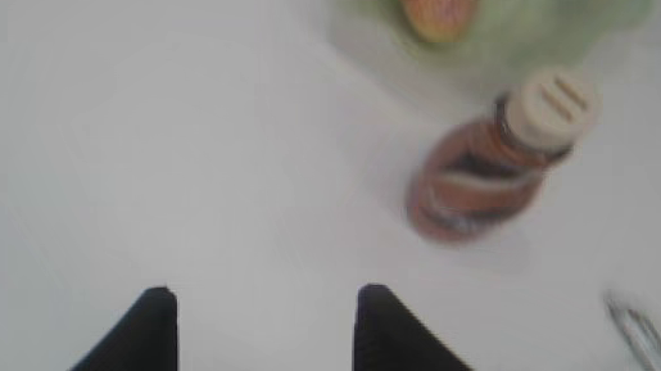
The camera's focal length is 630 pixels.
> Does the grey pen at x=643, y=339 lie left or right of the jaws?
Right, judging by the image.
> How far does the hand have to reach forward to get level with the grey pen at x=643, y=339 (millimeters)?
About 204 mm, forward only.
